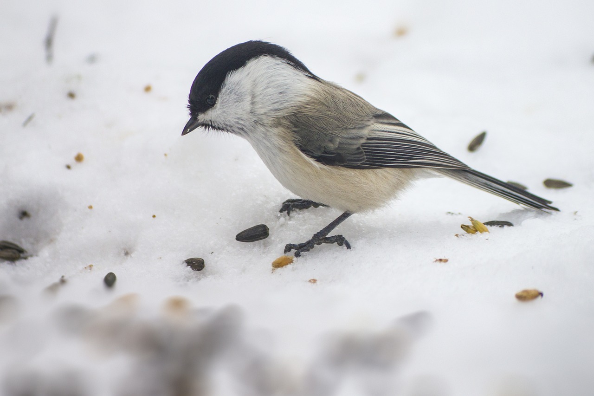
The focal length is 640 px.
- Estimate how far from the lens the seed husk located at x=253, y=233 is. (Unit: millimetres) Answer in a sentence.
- From where the picture was taken, the seed husk located at x=253, y=233 is about 184 mm away.
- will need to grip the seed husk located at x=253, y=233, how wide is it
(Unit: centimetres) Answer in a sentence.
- The real width of the seed husk located at x=253, y=233 is roughly 0.4 cm.
